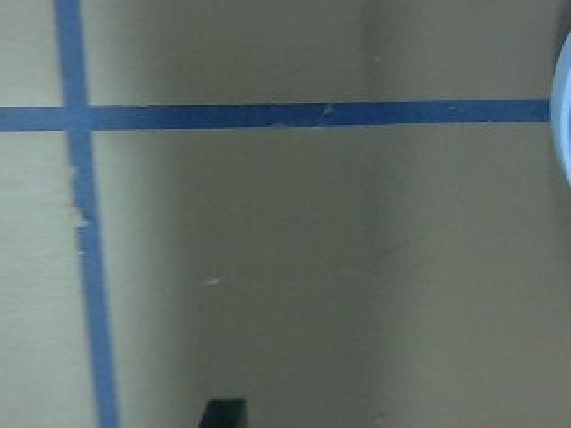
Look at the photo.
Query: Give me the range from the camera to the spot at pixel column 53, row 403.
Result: It's about 0.398 metres away.
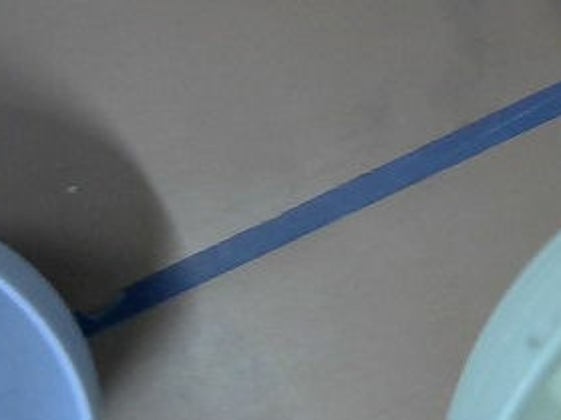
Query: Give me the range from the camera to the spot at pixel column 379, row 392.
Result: It's about 0.319 metres away.
